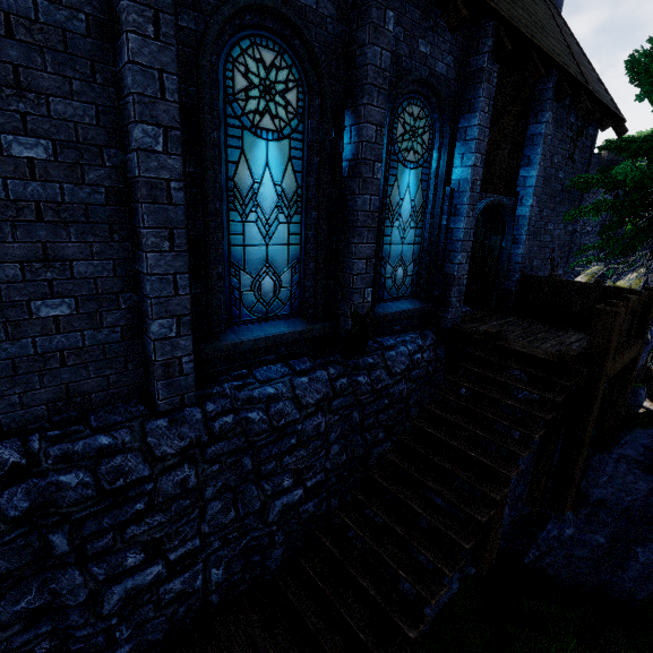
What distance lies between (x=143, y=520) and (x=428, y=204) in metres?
6.90

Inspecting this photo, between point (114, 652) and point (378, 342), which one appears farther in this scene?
point (378, 342)

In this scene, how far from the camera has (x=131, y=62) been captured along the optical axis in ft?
10.8

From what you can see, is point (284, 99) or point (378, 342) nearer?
point (284, 99)

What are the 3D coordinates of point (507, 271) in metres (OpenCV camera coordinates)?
(4.95, -1.52, 9.67)

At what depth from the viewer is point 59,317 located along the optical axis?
3.85 m

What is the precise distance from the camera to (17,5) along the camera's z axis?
308cm

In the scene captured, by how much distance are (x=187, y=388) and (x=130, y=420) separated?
2.30ft

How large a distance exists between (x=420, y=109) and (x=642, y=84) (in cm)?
701

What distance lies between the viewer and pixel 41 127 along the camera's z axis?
337 cm

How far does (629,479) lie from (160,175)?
1121 cm

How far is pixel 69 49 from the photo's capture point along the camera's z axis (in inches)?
132

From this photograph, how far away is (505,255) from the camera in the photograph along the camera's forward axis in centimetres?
935

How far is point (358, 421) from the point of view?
249 inches

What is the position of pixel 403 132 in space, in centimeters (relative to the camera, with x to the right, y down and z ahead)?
(137, -343, 627)

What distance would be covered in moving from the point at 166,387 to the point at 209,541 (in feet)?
7.28

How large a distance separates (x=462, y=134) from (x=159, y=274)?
6.37 meters

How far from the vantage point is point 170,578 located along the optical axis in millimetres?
4635

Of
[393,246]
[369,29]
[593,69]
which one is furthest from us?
[593,69]

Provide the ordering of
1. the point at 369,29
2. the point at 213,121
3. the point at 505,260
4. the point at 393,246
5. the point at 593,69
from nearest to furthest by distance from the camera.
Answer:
1. the point at 213,121
2. the point at 369,29
3. the point at 393,246
4. the point at 505,260
5. the point at 593,69

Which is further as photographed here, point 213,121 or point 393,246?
point 393,246

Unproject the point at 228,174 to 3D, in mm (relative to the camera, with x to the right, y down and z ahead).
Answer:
(-1239, -1926, 4590)

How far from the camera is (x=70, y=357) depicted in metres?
4.01
